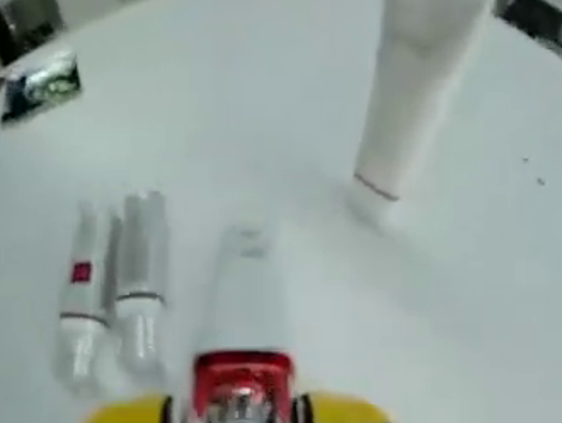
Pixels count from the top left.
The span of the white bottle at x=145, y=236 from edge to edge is 3.1 centimeters.
